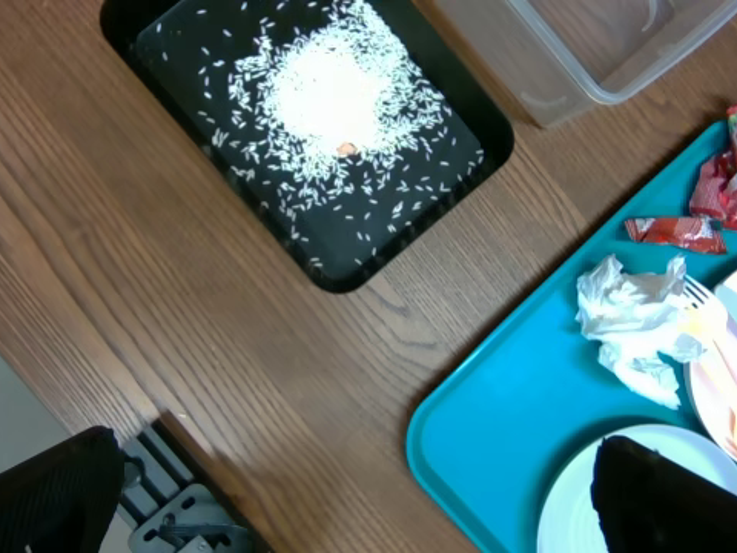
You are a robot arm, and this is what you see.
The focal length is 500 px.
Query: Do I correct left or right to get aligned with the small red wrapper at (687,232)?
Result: Going by the photo, right.
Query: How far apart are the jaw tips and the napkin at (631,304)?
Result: Roughly 33.1 cm.
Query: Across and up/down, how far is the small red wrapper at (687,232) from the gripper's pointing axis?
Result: It's 25.9 cm to the right and 6.8 cm down in the gripper's frame.
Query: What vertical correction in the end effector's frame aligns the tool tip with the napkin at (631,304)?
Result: The up/down offset of the napkin at (631,304) from the tool axis, in the end effector's frame, is 10.4 cm down.
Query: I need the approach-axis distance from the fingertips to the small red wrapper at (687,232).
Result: About 29.8 cm.
